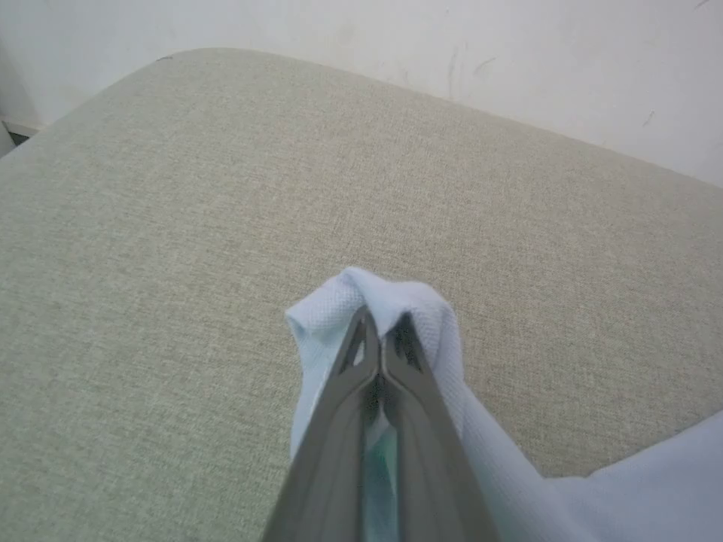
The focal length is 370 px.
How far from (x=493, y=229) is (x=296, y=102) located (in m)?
0.19

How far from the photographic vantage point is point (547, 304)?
0.18 m

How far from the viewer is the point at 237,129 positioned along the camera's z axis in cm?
25.9

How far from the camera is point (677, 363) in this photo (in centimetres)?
16.8

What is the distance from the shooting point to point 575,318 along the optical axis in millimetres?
181

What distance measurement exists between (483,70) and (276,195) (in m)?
0.40

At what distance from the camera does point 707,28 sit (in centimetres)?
36.2

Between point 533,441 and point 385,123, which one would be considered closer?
point 533,441

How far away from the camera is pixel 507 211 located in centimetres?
23.0

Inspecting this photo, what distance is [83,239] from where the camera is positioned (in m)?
0.19

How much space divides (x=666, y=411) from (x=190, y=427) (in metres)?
0.20

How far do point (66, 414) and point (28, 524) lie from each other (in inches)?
1.36

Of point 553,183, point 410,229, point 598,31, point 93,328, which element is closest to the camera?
point 93,328

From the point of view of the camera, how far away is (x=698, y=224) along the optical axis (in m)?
0.24

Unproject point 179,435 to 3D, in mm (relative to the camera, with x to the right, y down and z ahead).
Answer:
(-66, 60, 139)

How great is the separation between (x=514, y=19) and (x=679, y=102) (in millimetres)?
244

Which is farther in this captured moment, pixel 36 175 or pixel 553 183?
pixel 553 183

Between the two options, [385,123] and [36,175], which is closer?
[36,175]

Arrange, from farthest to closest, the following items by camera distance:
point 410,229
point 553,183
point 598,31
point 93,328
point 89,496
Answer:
point 598,31 → point 553,183 → point 410,229 → point 93,328 → point 89,496

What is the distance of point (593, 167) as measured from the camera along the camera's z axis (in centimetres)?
27.7

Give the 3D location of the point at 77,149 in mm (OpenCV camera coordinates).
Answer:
(-176, -76, 236)

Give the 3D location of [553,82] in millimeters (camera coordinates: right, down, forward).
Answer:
(252, -249, 455)

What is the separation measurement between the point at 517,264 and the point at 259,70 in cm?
27.6
